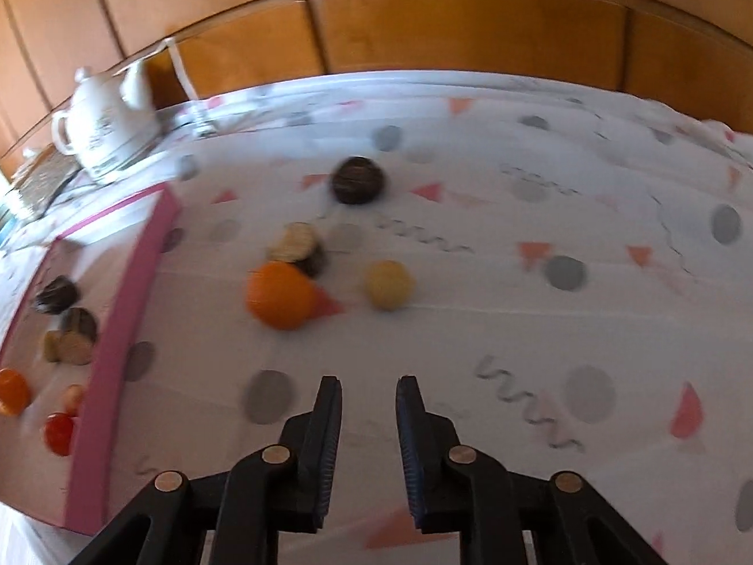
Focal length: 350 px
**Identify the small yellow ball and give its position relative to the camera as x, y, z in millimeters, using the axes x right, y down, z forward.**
(12, -5, 189)

